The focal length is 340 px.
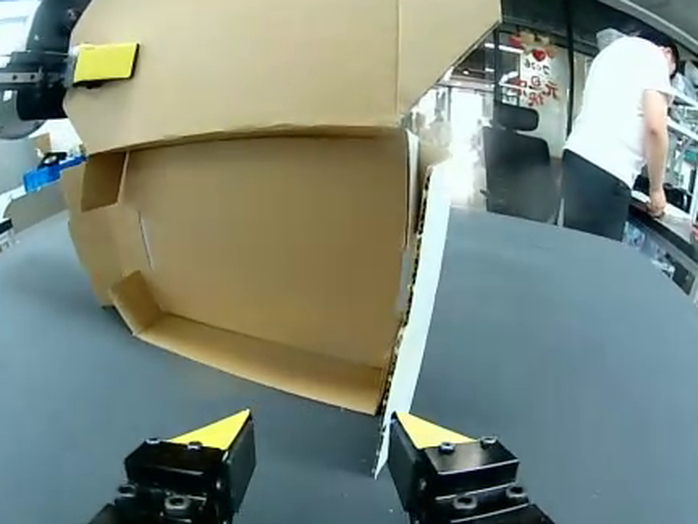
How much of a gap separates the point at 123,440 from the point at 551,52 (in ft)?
11.369

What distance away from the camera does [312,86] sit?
0.116 m

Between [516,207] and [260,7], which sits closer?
[260,7]

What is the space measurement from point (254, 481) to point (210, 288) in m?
0.139

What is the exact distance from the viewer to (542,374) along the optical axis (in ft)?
0.645

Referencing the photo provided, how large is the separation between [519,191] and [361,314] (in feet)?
5.559

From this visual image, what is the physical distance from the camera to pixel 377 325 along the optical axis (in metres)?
0.196

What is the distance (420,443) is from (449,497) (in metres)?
0.022

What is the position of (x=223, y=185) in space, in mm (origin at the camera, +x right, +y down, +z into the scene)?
(-72, -46, 187)

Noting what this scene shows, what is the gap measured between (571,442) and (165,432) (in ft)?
0.744

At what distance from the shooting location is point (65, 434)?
127mm

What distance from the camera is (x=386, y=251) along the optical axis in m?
0.173

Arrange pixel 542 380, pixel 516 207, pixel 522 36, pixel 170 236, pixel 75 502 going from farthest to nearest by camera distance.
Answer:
pixel 522 36
pixel 516 207
pixel 170 236
pixel 542 380
pixel 75 502

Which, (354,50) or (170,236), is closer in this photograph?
(354,50)

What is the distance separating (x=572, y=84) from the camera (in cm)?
224.6

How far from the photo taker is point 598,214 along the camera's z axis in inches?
36.31

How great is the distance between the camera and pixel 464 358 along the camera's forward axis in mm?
215

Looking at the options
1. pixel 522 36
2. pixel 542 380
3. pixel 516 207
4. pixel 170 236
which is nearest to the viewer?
pixel 542 380

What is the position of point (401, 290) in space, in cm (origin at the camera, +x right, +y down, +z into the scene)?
(2.8, 1.5, 18.1)

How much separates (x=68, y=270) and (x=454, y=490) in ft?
1.544

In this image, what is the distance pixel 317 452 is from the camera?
14.7 cm

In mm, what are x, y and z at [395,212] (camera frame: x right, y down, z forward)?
(22, -24, 163)

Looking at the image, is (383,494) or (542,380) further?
(542,380)
